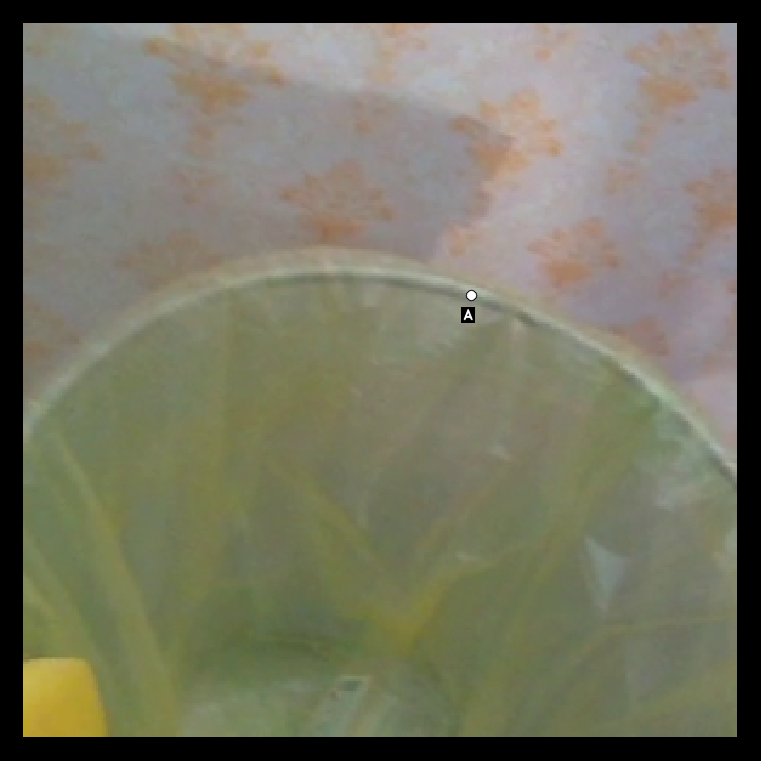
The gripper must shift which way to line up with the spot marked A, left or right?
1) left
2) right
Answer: 1
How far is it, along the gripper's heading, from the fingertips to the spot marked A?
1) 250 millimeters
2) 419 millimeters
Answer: 1
